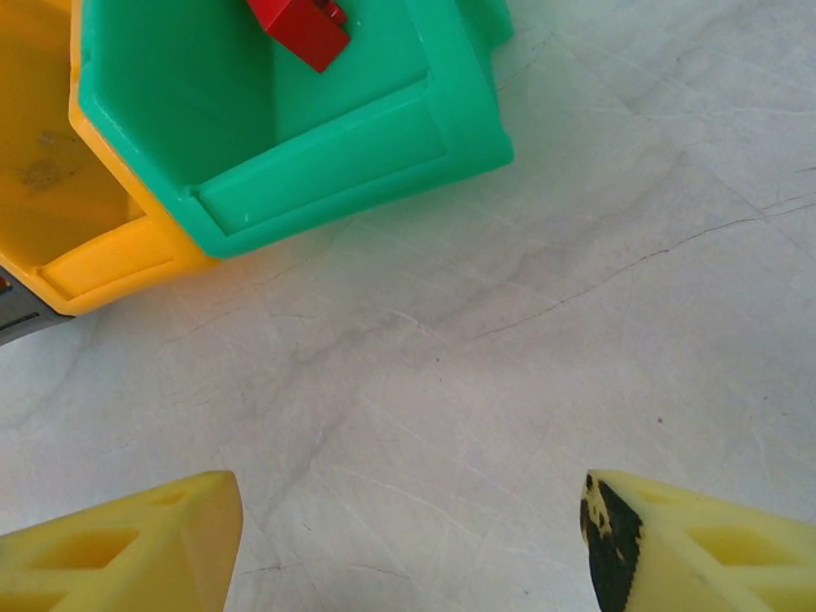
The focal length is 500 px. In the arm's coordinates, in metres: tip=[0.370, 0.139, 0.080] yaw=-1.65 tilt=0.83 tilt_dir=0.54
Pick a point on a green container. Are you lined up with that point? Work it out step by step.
Green container: at (182, 73)
Where the gripper would land, going straight down: (530, 459)
Error right in the image ≈ -0.102 m
Error up in the image ≈ 0.136 m
Image right, in the arm's axes = (cos(yaw), sin(yaw)) = (cos(-1.65), sin(-1.65)) = (-0.079, -0.997)
Image up, in the arm's axes = (-sin(yaw), cos(yaw)) = (0.997, -0.079)
Move = error right · image right + error up · image up = -0.102 · (-0.079, -0.997) + 0.136 · (0.997, -0.079) = (0.144, 0.091) m
Goal = tip + move = (0.370, 0.139) + (0.144, 0.091) = (0.514, 0.230) m
Length of the move = √(0.144² + 0.091²) = 0.170 m
Lined up (within 0.02 m)? 0.170 ≥ 0.02, so no
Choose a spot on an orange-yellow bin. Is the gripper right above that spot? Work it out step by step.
Orange-yellow bin: at (58, 194)
Where the gripper would land, going straight down: (530, 459)
Error right in the image ≈ -0.224 m
Error up in the image ≈ 0.124 m
Image right, in the arm's axes = (cos(yaw), sin(yaw)) = (cos(-1.65), sin(-1.65)) = (-0.079, -0.997)
Image up, in the arm's axes = (-sin(yaw), cos(yaw)) = (0.997, -0.079)
Move = error right · image right + error up · image up = -0.224 · (-0.079, -0.997) + 0.124 · (0.997, -0.079) = (0.141, 0.214) m
Goal = tip + move = (0.370, 0.139) + (0.141, 0.214) = (0.511, 0.353) m
Length of the move = √(0.141² + 0.214²) = 0.256 m
Lined up (within 0.02 m)? 0.256 ≥ 0.02, so no
